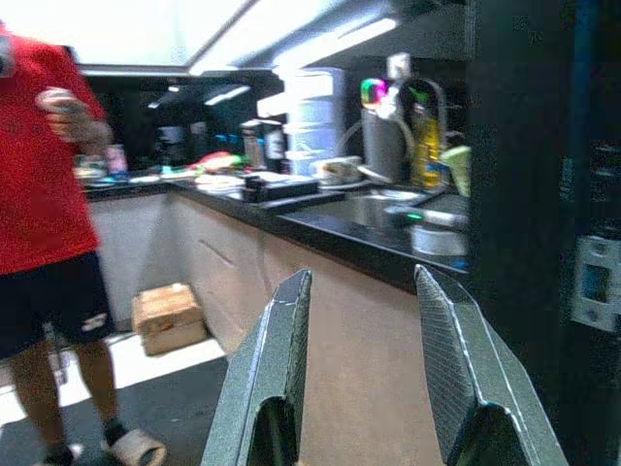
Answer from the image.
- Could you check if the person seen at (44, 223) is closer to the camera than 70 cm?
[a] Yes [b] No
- b
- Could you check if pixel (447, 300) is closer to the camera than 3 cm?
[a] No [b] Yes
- a
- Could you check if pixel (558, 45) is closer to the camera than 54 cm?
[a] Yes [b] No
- a
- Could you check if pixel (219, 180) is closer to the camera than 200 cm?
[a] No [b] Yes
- b
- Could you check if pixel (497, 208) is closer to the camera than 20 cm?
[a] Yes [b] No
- b
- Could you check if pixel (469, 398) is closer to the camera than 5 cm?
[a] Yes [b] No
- b
